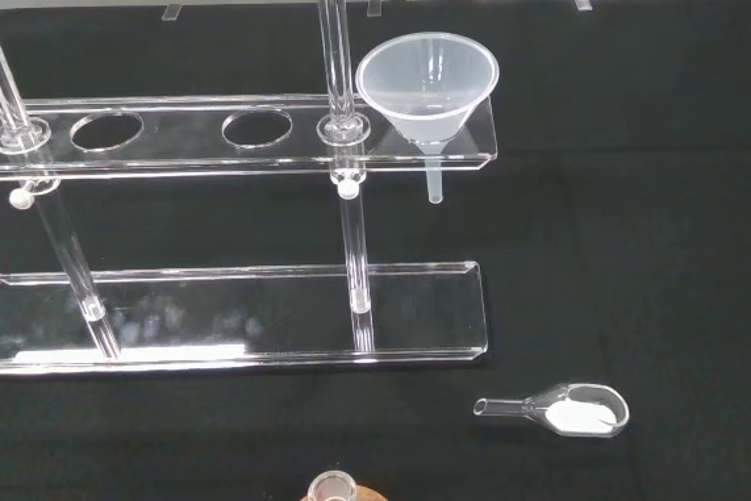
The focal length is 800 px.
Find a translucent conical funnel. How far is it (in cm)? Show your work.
Position in the image: (428, 88)
Edge pixels: (355, 75), (464, 127)
Apparent span = sqrt((464 - 355)**2 + (127 - 75)**2) = 121 px
Actual span ~ 7.5 cm
Depth = focal length * actual span / apparent span = 800 * 7.5 / 121 = 49.6 cm
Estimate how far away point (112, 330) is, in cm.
63.1
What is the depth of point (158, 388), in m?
0.590
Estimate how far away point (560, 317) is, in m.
0.641
